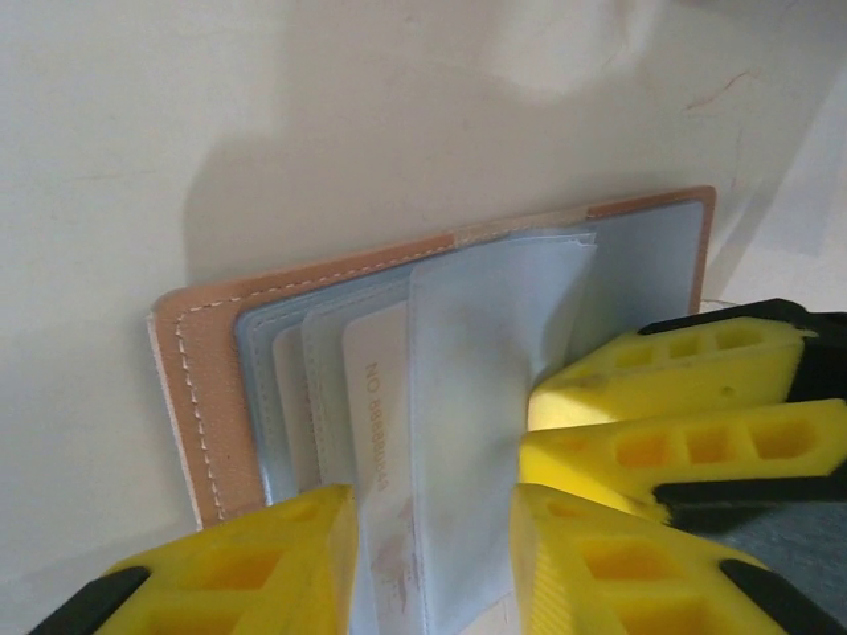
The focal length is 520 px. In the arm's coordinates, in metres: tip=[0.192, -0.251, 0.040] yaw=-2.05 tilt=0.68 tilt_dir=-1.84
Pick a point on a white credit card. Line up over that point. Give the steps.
White credit card: pixel (373, 398)
Spot straight below the gripper: (379, 466)
Offset right in the image: about 0.000 m
Offset up in the image: about 0.016 m
Image right, in the arm's axes = (cos(yaw), sin(yaw)) = (cos(-2.05), sin(-2.05)) = (-0.461, -0.887)
Image up, in the arm's axes = (-sin(yaw), cos(yaw)) = (0.887, -0.461)
Move = offset right * image right + offset up * image up = 0.000 * (-0.461, -0.887) + 0.016 * (0.887, -0.461) = (0.014, -0.007) m
Target = tip + move = (0.192, -0.251) + (0.014, -0.007) = (0.206, -0.258) m
Distance to move = sqrt(0.014^2 + (-0.007)^2) = 0.016 m
Already lined up (within 0.02 m)? 0.016 < 0.02, so yes
